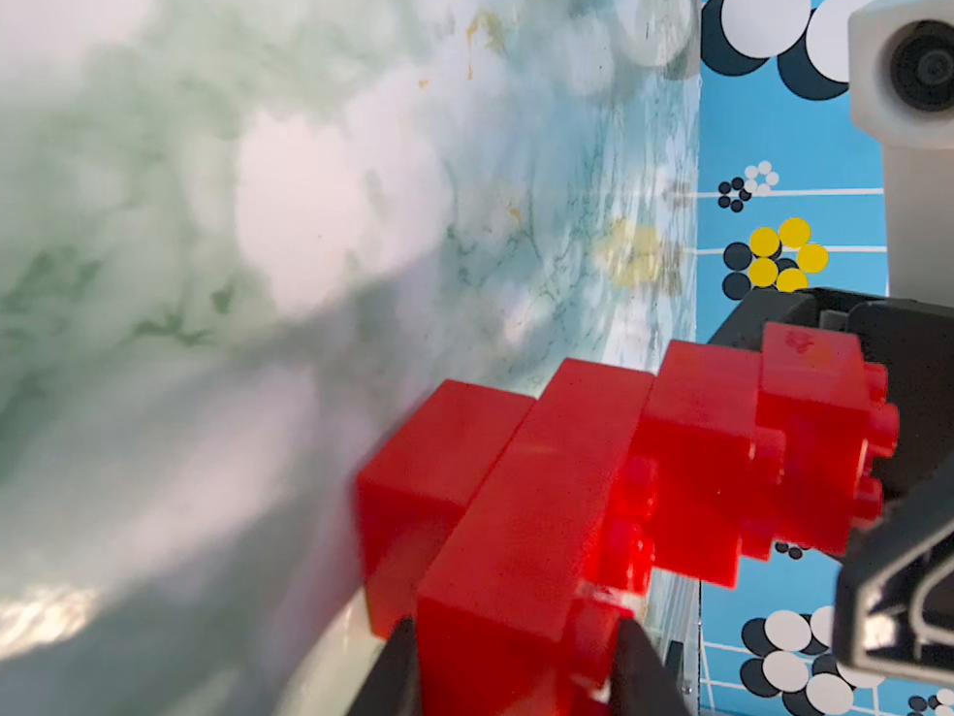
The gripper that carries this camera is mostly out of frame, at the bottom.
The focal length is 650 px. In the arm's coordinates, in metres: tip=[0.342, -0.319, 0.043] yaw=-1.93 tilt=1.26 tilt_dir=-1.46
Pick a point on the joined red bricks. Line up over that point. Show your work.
Joined red bricks: pixel (560, 504)
Going straight down, the gripper lands at: (340, 621)
Error right in the picture ≈ 0.005 m
Error up in the picture ≈ 0.020 m
Picture right, in the arm's axes = (cos(yaw), sin(yaw)) = (cos(-1.93), sin(-1.93)) = (-0.352, -0.936)
Picture up, in the arm's axes = (-sin(yaw), cos(yaw)) = (0.936, -0.352)
Move = error right × picture right + error up × picture up = 0.005 × (-0.352, -0.936) + 0.020 × (0.936, -0.352) = (0.017, -0.012) m
New position = tip + move = (0.342, -0.319) + (0.017, -0.012) = (0.359, -0.331) m
Distance to move = √(0.017² + (-0.012)²) = 0.021 m
Lined up already (within 0.02 m)? 0.021 ≥ 0.02, so no
